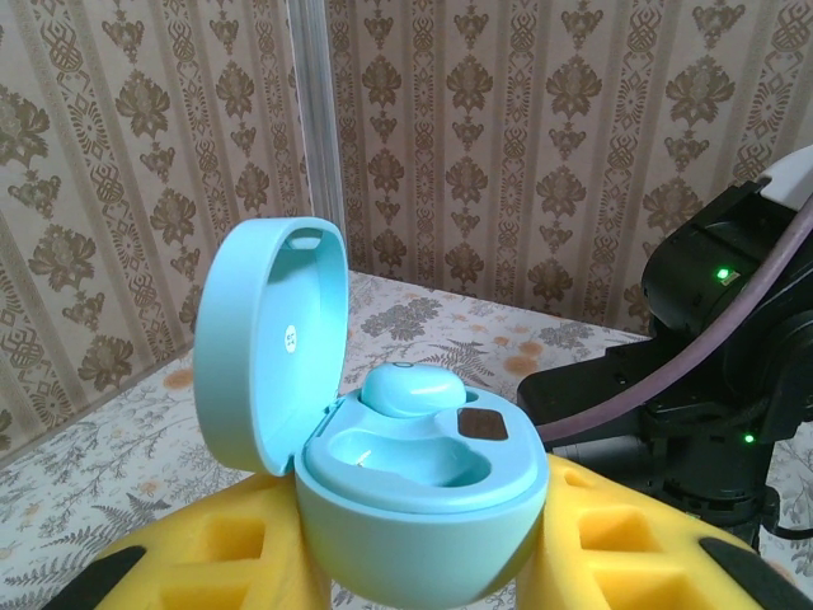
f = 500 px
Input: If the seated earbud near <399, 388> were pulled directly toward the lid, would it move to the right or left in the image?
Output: left
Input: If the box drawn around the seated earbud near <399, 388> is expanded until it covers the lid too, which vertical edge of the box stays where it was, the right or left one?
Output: right
